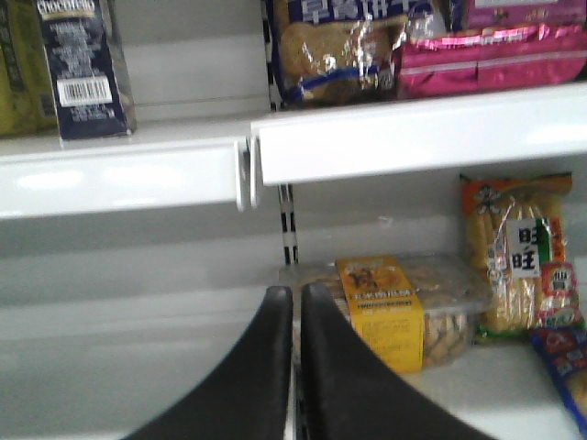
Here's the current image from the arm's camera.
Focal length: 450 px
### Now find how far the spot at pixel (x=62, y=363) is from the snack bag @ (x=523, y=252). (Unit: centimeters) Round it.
About 58 centimeters.

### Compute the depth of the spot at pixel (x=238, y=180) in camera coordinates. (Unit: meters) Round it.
The spot at pixel (x=238, y=180) sits about 0.22 meters away.

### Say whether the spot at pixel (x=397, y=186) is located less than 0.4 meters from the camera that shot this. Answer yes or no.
no

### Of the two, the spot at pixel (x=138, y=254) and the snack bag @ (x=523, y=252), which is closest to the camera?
The snack bag @ (x=523, y=252) is in front.

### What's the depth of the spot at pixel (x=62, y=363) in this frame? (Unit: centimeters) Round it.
58 centimeters, roughly.

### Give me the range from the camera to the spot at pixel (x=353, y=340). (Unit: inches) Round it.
Roughly 3 inches.

